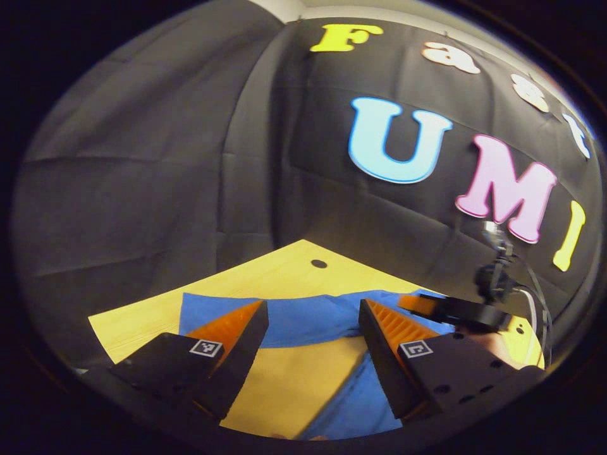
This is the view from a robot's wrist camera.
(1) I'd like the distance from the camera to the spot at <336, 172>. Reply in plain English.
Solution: The camera is 0.645 m from the spot at <336, 172>.
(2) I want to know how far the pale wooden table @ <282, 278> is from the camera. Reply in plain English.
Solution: Maybe 0.450 m.
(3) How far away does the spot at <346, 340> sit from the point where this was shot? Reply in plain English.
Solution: Maybe 0.287 m.
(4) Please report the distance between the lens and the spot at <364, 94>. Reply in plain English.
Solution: Close to 0.507 m.
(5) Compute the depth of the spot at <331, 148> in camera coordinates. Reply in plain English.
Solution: I'd estimate 0.622 m.
